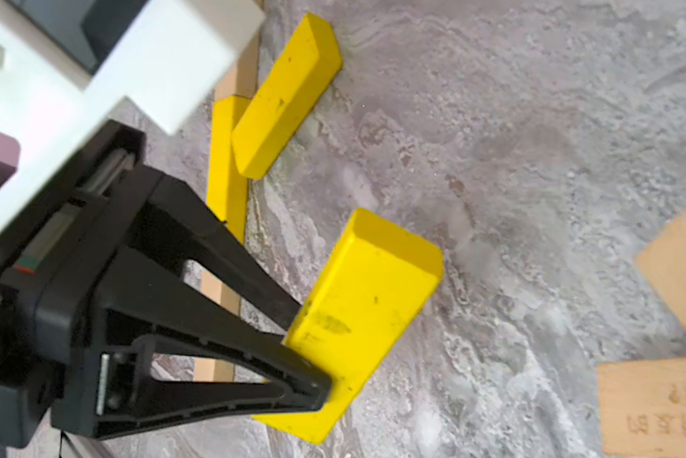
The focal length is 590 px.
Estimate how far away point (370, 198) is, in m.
0.279
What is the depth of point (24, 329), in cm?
15.2
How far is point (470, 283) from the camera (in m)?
0.230
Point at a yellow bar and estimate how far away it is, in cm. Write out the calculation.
Location: (382, 274)
Opposite edges: (302, 308), (386, 354)
Size in pixels = √((386 − 302)² + (354 − 308)²) = 96 px
True size ≈ 3.0 cm
Distance from the camera = focal length × true size ÷ size in pixels = 590 × 3.0 ÷ 96 = 18.4 cm
